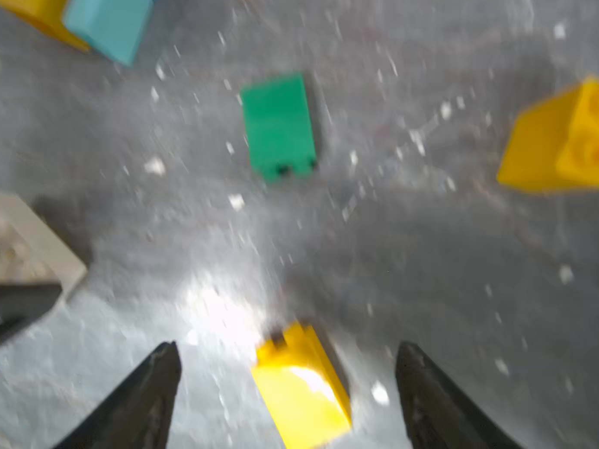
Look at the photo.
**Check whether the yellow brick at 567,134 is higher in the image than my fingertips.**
Yes.

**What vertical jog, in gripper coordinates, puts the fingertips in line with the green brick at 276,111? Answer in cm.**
It's 5.7 cm up in the gripper's frame.

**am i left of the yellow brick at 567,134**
Yes.

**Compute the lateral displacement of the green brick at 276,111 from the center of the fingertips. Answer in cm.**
Maybe 0.8 cm to the left.

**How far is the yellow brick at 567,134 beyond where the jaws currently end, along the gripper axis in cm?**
Around 3.7 cm to go.

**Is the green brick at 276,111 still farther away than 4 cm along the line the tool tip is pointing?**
Yes.

